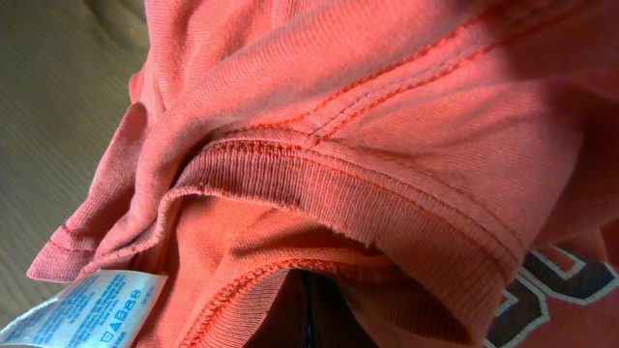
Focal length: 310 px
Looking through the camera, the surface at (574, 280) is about 5 inches away.
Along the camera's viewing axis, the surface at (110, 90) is 7 inches out.
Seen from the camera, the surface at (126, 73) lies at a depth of 7 inches.
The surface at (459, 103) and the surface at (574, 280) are 4 inches apart.
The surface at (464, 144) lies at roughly 4 inches from the camera.
